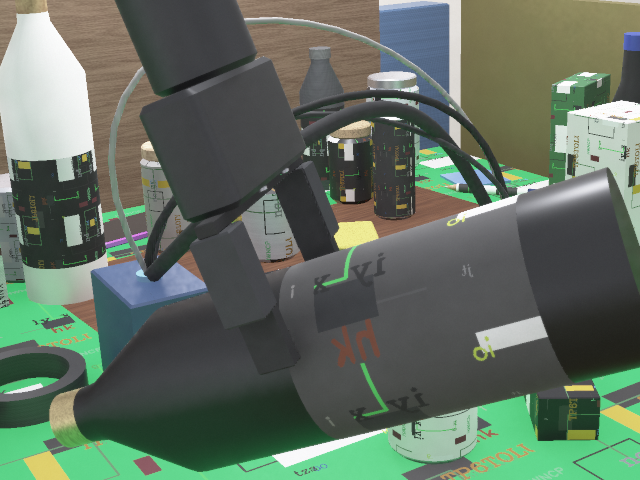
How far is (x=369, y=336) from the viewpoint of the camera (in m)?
0.437

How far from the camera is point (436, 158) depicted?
1.554m

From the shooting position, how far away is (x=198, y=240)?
42.1 cm

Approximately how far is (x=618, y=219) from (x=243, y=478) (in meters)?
0.394

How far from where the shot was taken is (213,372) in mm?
465

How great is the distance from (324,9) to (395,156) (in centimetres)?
51.3

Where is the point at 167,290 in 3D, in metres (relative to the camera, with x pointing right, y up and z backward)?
(-0.122, -0.040, -0.799)

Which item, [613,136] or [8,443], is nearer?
[8,443]

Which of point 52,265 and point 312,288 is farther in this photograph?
point 52,265

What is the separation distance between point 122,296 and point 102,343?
0.094m

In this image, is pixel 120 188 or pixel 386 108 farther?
pixel 120 188

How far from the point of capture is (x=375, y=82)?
1.448 meters

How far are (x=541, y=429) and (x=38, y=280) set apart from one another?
1.818 feet

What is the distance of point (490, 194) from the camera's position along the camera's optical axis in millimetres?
1352

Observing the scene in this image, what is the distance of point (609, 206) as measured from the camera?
407 millimetres

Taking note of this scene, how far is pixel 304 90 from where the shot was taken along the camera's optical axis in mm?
1379

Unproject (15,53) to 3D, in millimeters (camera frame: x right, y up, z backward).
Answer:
(-297, 182, -977)
